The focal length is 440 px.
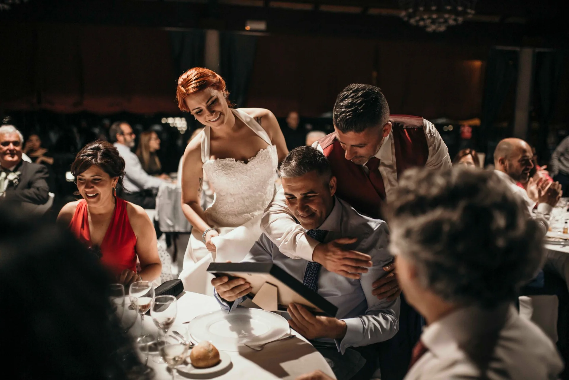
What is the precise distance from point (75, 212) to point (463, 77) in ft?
29.6

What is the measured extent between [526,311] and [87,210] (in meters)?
3.01

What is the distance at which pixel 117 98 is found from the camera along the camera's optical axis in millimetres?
8484

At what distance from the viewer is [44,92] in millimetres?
8172

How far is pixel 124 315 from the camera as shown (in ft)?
3.72

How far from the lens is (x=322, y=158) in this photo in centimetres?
193

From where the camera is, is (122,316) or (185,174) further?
(185,174)

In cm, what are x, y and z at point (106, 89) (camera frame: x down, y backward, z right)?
(-191, -841, -340)

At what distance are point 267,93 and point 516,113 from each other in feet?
17.5

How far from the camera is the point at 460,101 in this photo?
31.1ft

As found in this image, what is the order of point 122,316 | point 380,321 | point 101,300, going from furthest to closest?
point 380,321 → point 122,316 → point 101,300

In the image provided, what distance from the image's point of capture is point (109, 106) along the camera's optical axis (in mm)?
8508

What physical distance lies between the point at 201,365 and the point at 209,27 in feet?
25.3

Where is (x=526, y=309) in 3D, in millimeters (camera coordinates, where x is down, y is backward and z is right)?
(857, -3158, 1735)

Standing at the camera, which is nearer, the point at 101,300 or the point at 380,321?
the point at 101,300

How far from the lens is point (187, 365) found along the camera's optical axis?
128 cm

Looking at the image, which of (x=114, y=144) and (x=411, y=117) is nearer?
(x=411, y=117)

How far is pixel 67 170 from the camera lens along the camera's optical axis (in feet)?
21.9

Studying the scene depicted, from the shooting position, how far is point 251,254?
205 centimetres

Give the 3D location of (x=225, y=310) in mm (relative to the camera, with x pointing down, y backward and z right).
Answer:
(480, -1763, -235)

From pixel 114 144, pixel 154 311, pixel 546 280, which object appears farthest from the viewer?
pixel 114 144

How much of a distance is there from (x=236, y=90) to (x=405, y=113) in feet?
12.4

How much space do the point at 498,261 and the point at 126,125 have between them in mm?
5727
